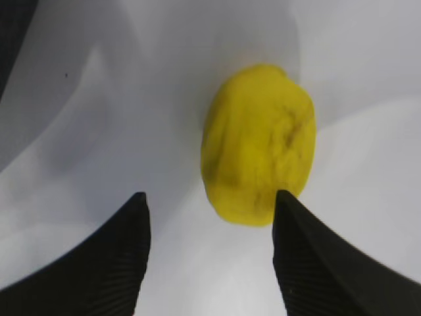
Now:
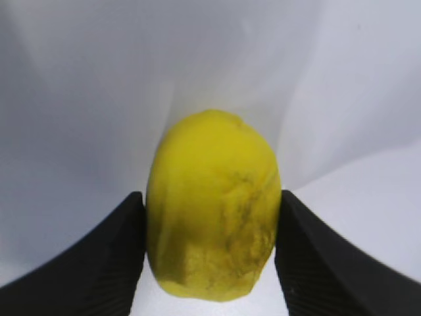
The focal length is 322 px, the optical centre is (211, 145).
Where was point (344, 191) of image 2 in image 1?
[377, 165]
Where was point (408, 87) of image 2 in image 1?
out of view
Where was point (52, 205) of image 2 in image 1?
[138, 172]
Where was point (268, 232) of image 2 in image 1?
moved
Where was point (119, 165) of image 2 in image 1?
[193, 139]
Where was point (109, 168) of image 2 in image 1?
[185, 141]
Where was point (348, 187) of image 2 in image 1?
[381, 162]
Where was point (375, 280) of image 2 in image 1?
on the gripper
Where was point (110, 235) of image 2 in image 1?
on the gripper
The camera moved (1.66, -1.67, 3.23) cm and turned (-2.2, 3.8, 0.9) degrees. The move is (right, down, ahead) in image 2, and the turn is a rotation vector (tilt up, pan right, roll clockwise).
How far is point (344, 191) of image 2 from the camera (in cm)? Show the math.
In image 1: (377, 165)
Lens distortion: small
Without the rotation = (377, 165) rotated by (2.2, -3.8, -0.9) degrees = (351, 150)
Parallax in y = 150 - 191 = -41 px
Pixels from centre = 150 - 145 = 5 px
Depth = (focal length × move down - pixels from centre × move ahead) / parallax = (322 × (-1.67) - 5 × 3.23) / (-41) = (-537.74 - 16.15) / (-41) = -553.89 / (-41) = 13.5 cm
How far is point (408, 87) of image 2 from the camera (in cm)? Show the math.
In image 1: out of view, so can't triangulate
Estimated depth ≈ 12.5 cm
